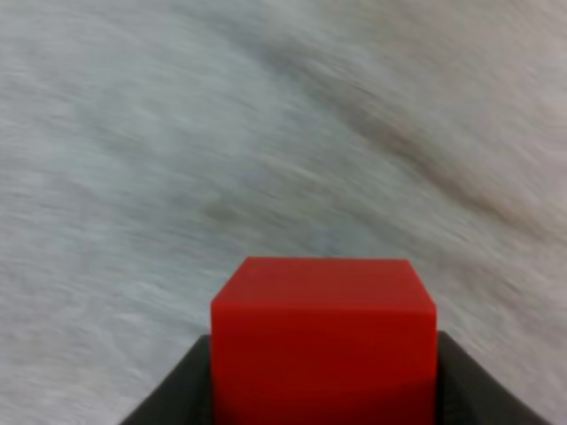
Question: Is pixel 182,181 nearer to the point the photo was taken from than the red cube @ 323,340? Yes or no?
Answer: no

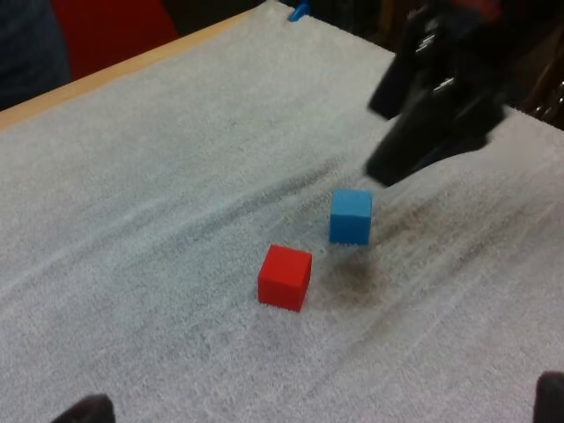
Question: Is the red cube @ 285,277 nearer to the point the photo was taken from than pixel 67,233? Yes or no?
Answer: yes

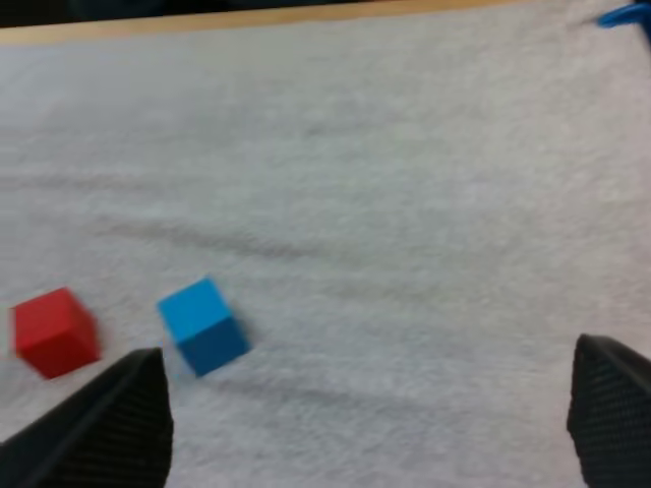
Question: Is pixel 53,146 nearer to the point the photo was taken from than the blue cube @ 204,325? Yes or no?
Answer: no

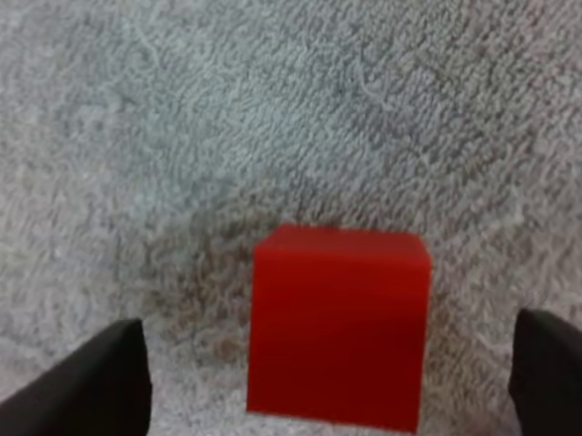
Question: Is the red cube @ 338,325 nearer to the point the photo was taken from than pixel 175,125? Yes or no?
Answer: yes

